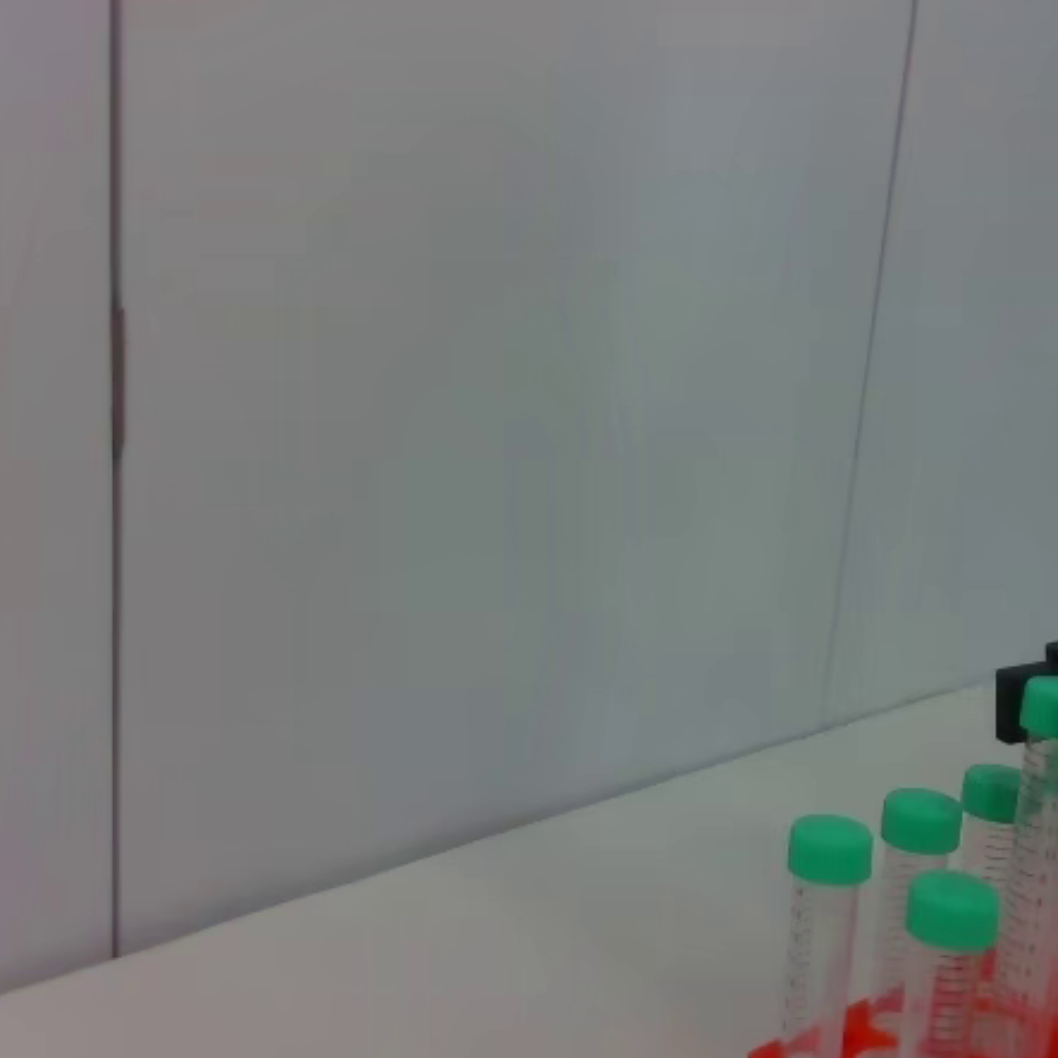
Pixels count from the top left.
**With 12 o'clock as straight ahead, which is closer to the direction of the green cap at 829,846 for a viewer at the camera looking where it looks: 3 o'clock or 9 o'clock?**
3 o'clock

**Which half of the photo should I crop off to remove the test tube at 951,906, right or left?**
Right

